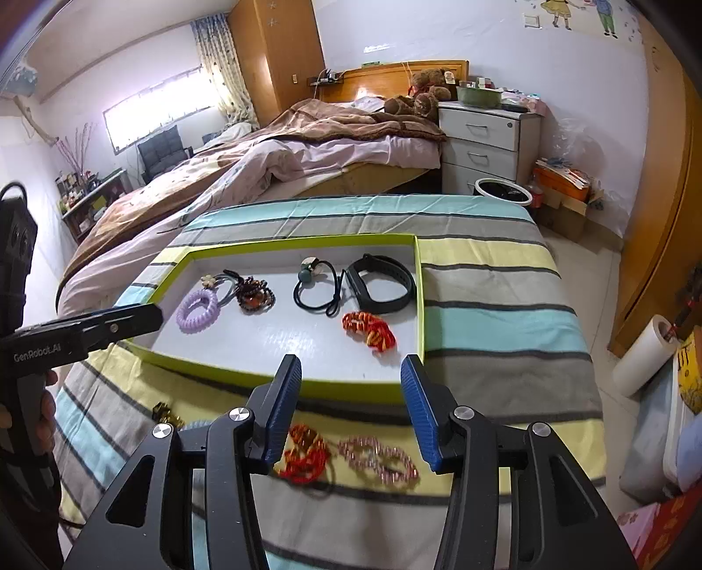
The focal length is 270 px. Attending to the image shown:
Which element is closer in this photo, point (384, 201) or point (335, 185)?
point (384, 201)

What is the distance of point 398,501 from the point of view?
12.0 cm

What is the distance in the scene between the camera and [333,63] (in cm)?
175.8

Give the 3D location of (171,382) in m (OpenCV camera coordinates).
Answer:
(-0.163, 0.081, 0.200)

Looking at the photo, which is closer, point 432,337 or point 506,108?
point 432,337

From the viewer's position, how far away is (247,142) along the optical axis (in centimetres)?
160.8

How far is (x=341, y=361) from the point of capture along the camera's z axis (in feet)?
0.641

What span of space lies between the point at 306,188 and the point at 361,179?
241 mm

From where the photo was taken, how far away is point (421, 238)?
11.59 inches

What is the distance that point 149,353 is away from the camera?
0.189 meters

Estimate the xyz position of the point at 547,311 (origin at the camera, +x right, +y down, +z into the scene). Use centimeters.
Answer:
(17.3, 1.4, 18.9)

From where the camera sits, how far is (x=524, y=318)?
19.1cm

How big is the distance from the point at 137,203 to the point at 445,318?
154.9 cm

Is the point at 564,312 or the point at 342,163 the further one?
the point at 342,163

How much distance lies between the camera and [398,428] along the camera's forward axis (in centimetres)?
15.4

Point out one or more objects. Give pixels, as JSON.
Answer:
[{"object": "pink beaded bracelet", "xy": [380, 461]}, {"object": "red-and-orange braided cord bracelet", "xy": [305, 456]}]

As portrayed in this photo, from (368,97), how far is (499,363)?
2.002m

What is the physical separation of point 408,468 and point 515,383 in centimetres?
9.3
